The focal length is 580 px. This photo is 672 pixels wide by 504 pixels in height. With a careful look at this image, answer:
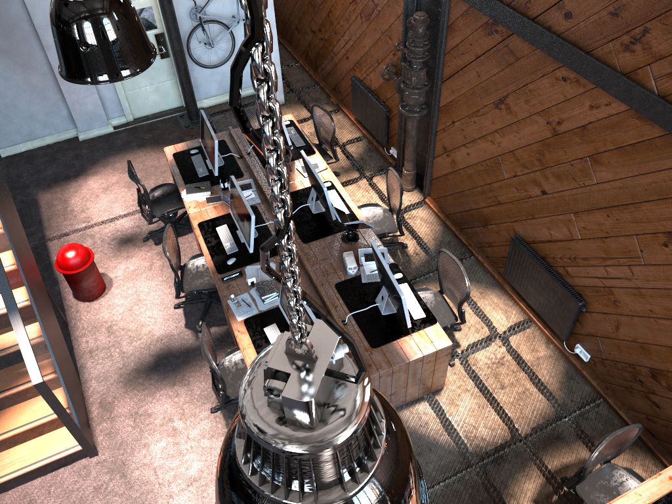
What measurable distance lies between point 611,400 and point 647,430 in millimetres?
379

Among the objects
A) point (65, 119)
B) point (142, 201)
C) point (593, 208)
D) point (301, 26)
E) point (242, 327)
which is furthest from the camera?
point (301, 26)

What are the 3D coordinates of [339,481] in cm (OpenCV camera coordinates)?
(1, 35, 89)

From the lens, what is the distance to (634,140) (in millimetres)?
4273

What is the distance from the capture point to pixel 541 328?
611 centimetres

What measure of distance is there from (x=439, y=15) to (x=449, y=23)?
571 millimetres

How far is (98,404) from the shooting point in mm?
5714

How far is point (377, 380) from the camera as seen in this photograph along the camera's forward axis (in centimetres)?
506

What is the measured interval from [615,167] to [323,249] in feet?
9.28

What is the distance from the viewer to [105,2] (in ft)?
7.94

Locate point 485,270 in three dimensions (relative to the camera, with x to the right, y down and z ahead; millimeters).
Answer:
(1733, 209, 6755)

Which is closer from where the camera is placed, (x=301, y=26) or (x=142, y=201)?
(x=142, y=201)

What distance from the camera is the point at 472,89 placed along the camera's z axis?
5.90m

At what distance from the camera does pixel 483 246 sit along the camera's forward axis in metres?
6.73

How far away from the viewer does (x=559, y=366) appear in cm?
584

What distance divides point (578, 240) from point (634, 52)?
1752 mm

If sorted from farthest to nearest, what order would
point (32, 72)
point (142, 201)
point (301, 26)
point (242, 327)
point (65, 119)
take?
1. point (301, 26)
2. point (65, 119)
3. point (32, 72)
4. point (142, 201)
5. point (242, 327)

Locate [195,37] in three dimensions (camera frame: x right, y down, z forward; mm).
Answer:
(-2083, -3180, 8612)

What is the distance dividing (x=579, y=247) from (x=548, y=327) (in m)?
1.18

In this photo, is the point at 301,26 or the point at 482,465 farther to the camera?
the point at 301,26

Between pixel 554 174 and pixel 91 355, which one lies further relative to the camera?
pixel 91 355

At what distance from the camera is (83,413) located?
5494 millimetres

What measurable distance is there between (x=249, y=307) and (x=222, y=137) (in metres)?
2.87
